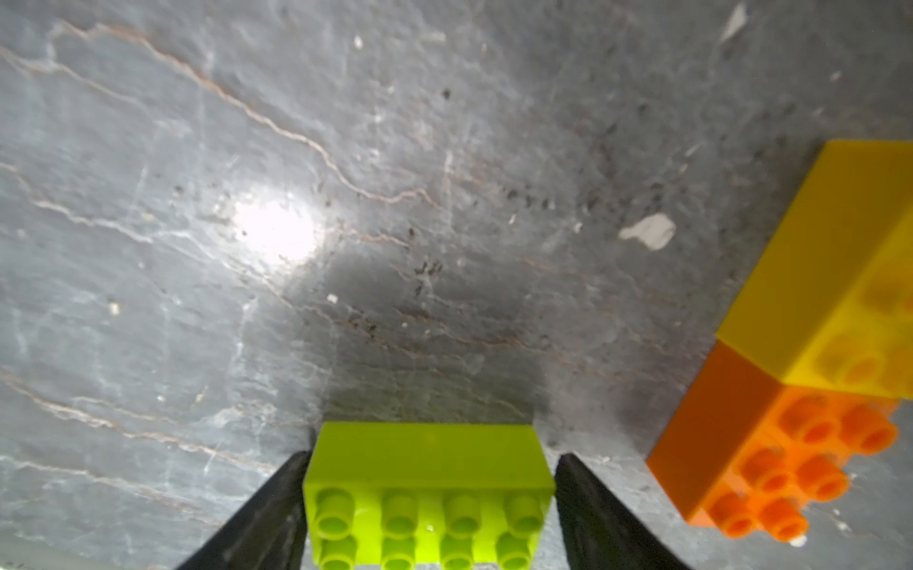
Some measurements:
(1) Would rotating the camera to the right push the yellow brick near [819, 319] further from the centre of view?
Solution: no
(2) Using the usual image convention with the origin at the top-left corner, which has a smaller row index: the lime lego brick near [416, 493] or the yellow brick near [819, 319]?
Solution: the yellow brick
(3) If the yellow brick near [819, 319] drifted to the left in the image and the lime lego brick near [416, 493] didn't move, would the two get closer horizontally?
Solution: yes
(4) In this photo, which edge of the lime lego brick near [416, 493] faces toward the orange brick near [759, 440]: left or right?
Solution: right
